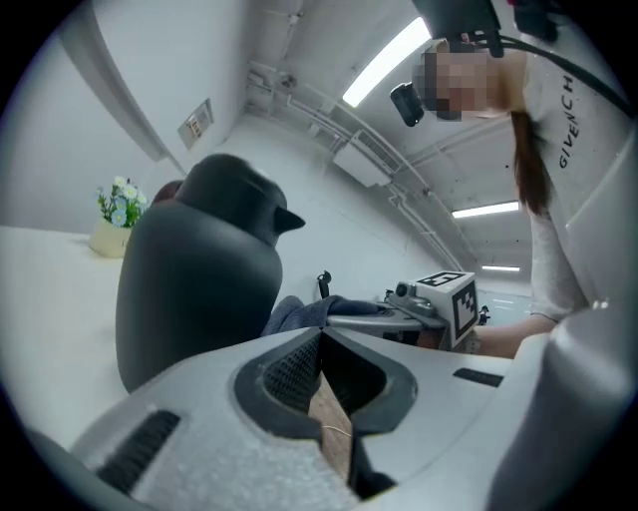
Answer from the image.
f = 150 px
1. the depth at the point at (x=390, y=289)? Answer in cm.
321.5 cm.
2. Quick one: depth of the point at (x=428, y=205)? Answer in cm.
301.4 cm.
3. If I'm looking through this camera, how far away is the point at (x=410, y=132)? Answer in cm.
178.5 cm.
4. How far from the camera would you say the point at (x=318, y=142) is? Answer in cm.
246.7 cm.
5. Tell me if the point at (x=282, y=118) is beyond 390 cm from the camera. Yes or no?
No.
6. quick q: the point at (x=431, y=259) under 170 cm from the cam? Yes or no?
No.
